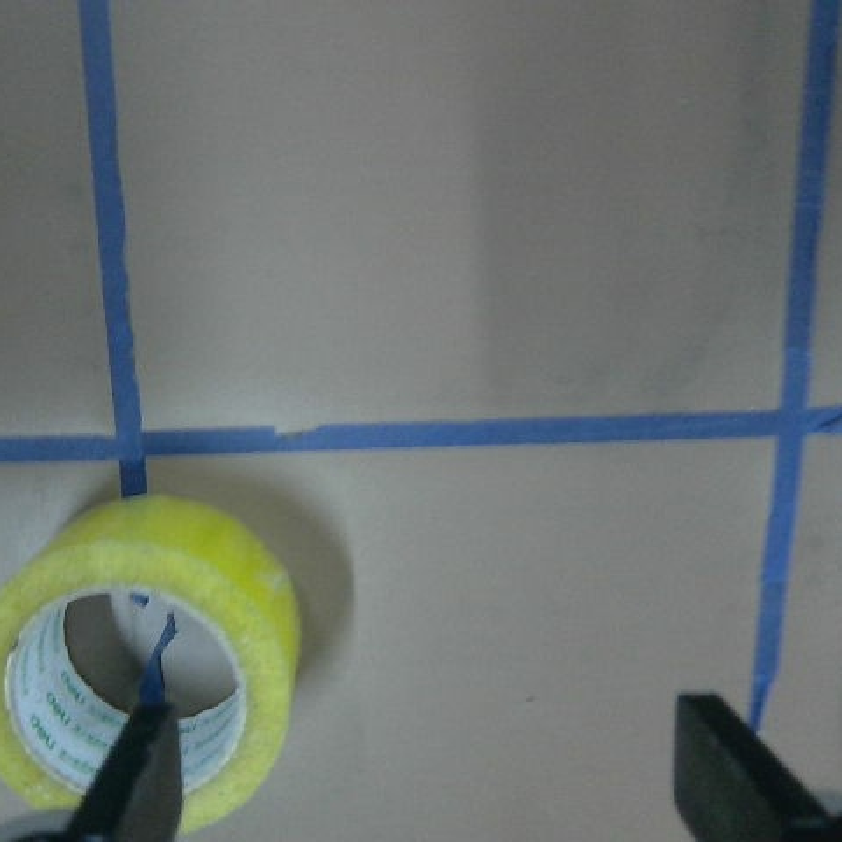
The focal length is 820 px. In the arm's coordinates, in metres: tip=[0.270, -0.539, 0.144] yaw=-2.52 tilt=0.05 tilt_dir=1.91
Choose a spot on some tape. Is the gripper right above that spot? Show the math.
Tape: at (44, 727)
Going straight down, the gripper lands at: (400, 517)
Gap right in the image ≈ -0.128 m
Gap up in the image ≈ -0.066 m
Image right, in the arm's axes = (cos(yaw), sin(yaw)) = (cos(-2.52), sin(-2.52)) = (-0.813, -0.582)
Image up, in the arm's axes = (-sin(yaw), cos(yaw)) = (0.582, -0.813)
Move = gap right × image right + gap up × image up = -0.128 × (-0.813, -0.582) + (-0.066) × (0.582, -0.813) = (0.066, 0.128) m
Goal = tip + move = (0.270, -0.539) + (0.066, 0.128) = (0.336, -0.411) m
Length of the move = √(0.066² + 0.128²) = 0.144 m
Lined up (within 0.02 m)? 0.144 ≥ 0.02, so no
